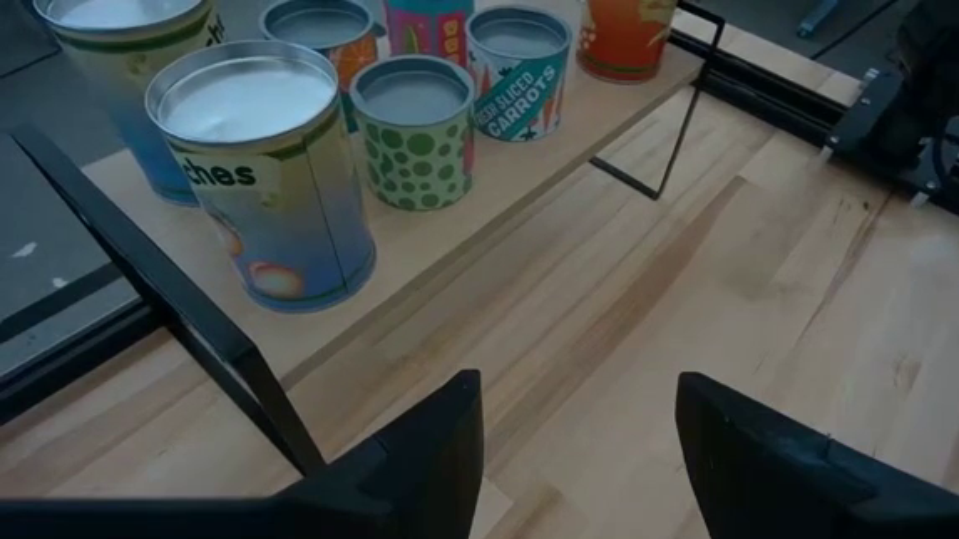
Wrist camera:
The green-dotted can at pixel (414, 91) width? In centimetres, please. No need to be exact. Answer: I'd estimate 5 centimetres.
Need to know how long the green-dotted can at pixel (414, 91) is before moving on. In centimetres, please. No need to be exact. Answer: Somewhere around 8 centimetres.
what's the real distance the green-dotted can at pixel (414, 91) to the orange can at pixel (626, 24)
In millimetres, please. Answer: About 166 millimetres.
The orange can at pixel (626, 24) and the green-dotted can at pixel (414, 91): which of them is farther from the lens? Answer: The orange can is deeper.
